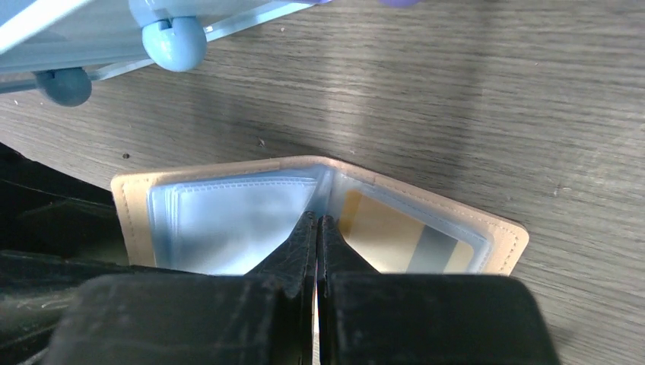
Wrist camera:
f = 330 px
**Question:** Point (528,175) is how far from the camera in centimeters? Roughly is fine. Leave out the unit.
**Answer:** 11

**Question:** Is the grey wood-grain table seen at (456,99) in front of the tan leather-like folding card holder seen at (229,220), as seen from the camera? Answer yes or no.
**Answer:** Yes.

**Question:** I want to know how far point (56,56) is from the camera. Answer in centimeters. Roughly is fine. Leave out the unit.
**Answer:** 11

**Question:** Quick one: point (606,96) nearer the lens than point (401,119)? Answer yes or no.
**Answer:** Yes.

**Question:** Check whether the distance from the camera to point (500,115) exceeds 4.5 cm. Answer yes or no.
**Answer:** Yes.

**Question:** Which is further into the scene, point (541,218) or point (217,240)?
**Answer:** point (217,240)

